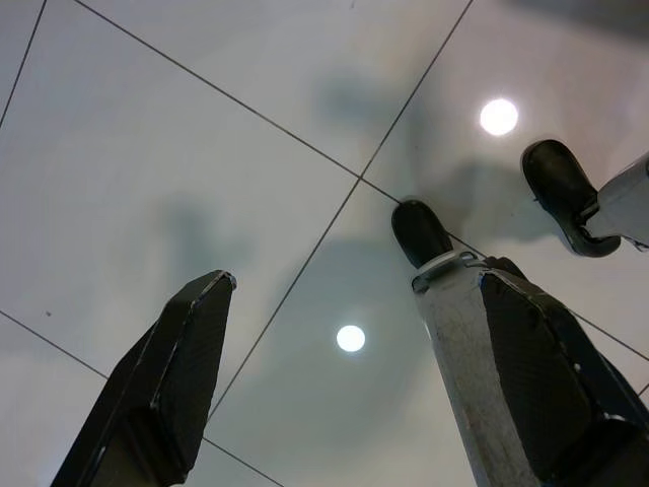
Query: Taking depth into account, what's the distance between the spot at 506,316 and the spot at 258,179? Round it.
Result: 58 centimeters.
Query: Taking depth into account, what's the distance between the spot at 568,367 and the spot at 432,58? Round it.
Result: 59 centimeters.
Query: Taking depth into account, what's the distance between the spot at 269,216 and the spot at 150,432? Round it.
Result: 59 centimeters.
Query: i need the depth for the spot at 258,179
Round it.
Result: 64 centimeters.
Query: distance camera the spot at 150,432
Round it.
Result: 7 centimeters.
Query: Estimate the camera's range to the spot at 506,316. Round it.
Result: 10 centimeters.
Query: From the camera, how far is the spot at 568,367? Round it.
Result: 7 centimeters.
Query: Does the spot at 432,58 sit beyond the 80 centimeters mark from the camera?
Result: No.
